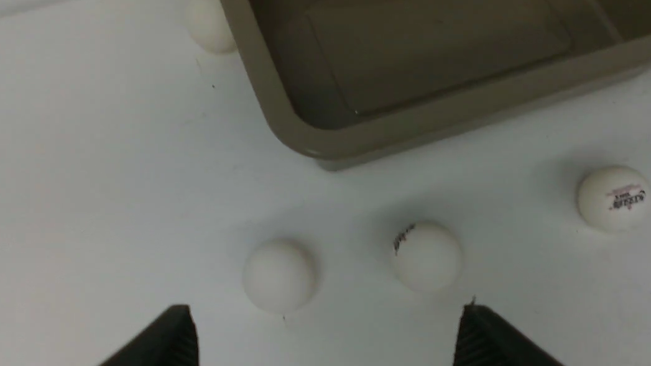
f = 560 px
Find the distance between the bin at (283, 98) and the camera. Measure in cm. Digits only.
27.6
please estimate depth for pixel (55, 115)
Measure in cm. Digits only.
37.3
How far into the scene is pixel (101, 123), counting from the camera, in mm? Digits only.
372
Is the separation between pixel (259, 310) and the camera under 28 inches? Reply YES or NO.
YES
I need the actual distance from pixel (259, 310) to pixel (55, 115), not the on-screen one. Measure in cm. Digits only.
19.1
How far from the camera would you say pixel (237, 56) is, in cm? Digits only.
39.9
